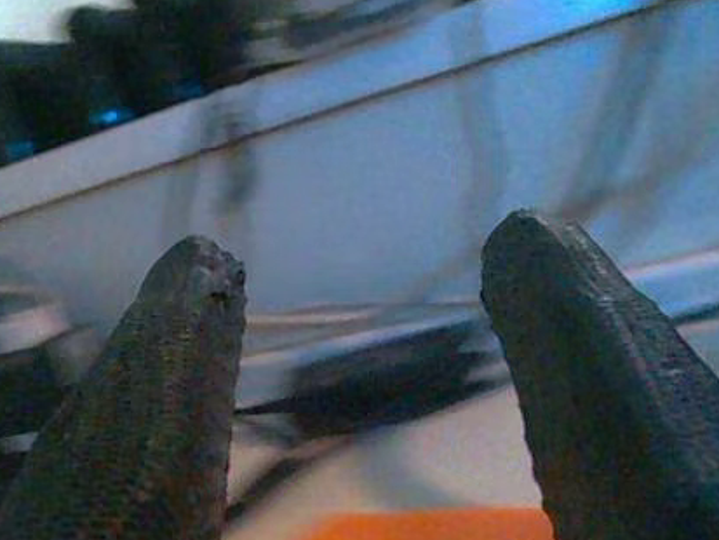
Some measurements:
measured depth of pixel (467, 162) = 48.4 centimetres
pixel (573, 11) depth from viewpoint = 43.9 centimetres
camera-to-pixel (206, 117) distance = 49.3 centimetres
viewer distance to pixel (173, 119) = 49.7 centimetres
